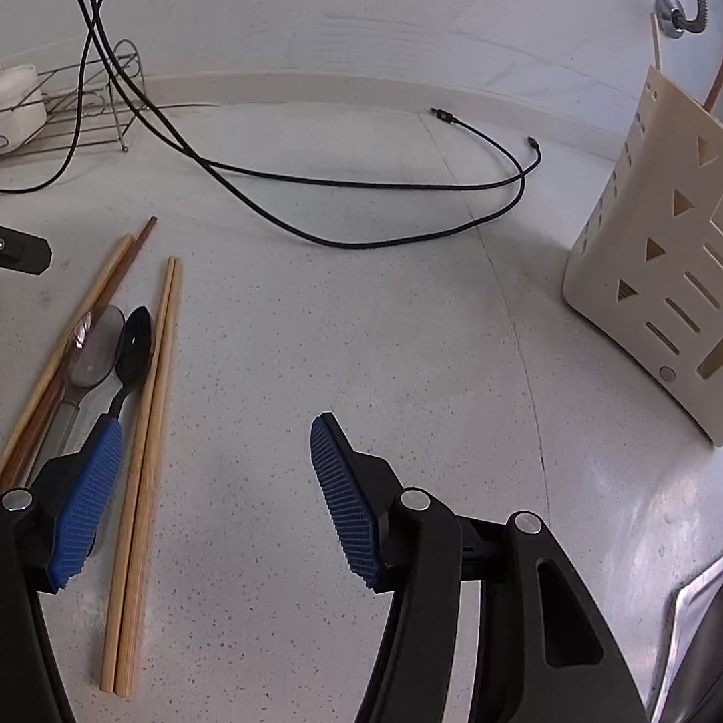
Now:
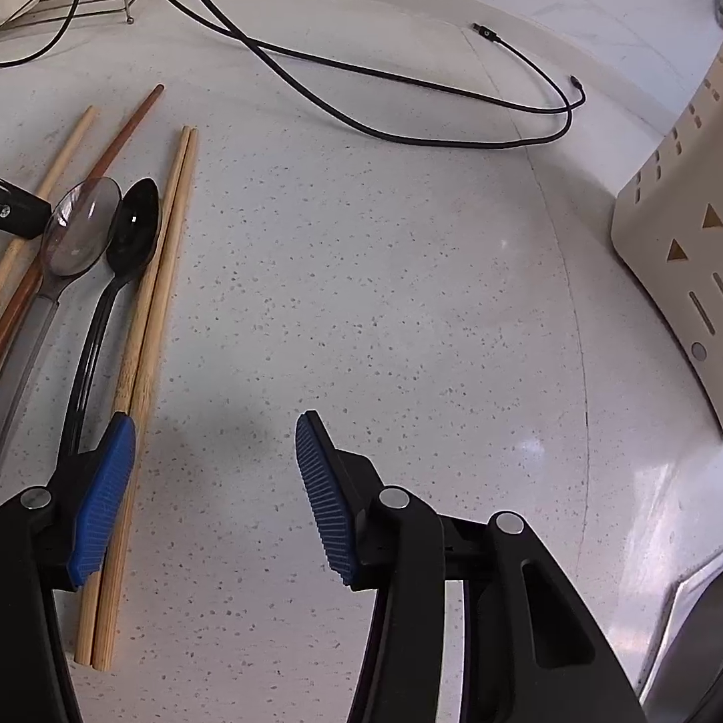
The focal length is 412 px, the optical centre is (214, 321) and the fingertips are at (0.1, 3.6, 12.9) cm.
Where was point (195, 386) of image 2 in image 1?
[188, 470]
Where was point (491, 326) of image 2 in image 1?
[439, 399]
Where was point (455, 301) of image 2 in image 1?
[405, 382]
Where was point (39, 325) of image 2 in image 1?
[65, 424]
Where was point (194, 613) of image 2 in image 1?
[194, 645]
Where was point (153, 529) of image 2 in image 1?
[159, 580]
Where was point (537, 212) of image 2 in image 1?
[488, 288]
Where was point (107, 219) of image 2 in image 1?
[114, 341]
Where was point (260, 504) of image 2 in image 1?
[243, 557]
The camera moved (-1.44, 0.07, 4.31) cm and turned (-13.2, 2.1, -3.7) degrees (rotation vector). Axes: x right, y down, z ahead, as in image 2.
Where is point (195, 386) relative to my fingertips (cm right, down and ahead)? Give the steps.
Same point in image 1: (188, 470)
Lens distortion: small
Without the rotation = (188, 470) rotated by (13.2, -2.1, 3.7) degrees = (168, 367)
Parallax in x = 168 − 195 = -27 px
Pixels from centre = 168 − 214 = -46 px
Depth = (focal length × move right − pixels from centre × move ahead) / parallax = (412 × (-1.44) − (-46) × 4.31) / (-27) = (-593.28 − (-198.26)) / (-27) = -395.02 / (-27) = 14.6 cm
Right of the camera = (x − centre x) × depth / focal length = (195 − 214) × 14.6 / 412 = -0.7 cm
Down from the camera = (y − centre y) × depth / focal length = (386 − 321) × 14.6 / 412 = 2.3 cm
Offset = (right, down, depth) − fingertips = (-0.7, 2.3, 14.6) − (0.1, 3.6, 12.9) = (-0.8, -1.3, 1.7) cm
Between the fingers? no
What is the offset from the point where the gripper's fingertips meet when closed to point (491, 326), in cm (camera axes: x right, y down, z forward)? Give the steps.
Same point in image 1: (439, 399)
Lens distortion: too large to triangulate
Depth by eye ≈ 14.9 cm
Right of the camera ≈ 12.0 cm
Down from the camera ≈ 0.3 cm
Offset = (right, down, depth) − fingertips = (12.0, 0.3, 14.9) − (0.1, 3.6, 12.9) = (11.9, -3.3, 2.0) cm
Between the fingers? no
